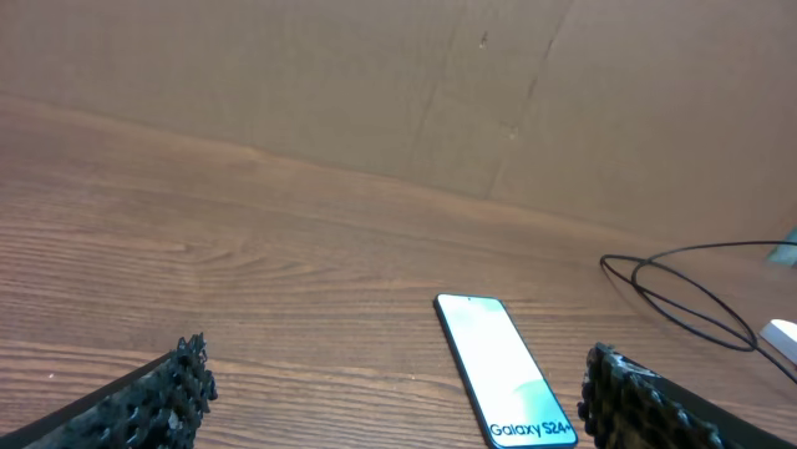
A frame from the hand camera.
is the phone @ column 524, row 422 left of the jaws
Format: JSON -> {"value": false}
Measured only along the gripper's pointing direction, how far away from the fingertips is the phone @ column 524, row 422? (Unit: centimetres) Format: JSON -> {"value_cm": 13.5}
